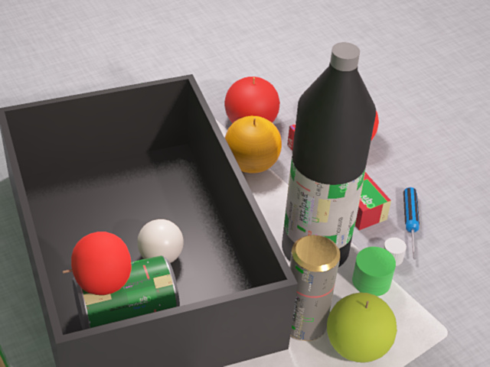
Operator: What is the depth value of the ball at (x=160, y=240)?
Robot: 1.112 m
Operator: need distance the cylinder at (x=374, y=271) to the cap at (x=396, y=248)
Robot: 0.063 m
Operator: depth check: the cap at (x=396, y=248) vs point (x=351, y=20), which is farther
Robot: point (x=351, y=20)
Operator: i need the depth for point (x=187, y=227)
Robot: 1.199 m
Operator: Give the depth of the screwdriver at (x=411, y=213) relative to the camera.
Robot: 1.215 m
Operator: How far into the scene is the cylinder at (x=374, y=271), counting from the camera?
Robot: 1.115 m
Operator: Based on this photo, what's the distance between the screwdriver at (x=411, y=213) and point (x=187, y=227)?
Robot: 0.296 m
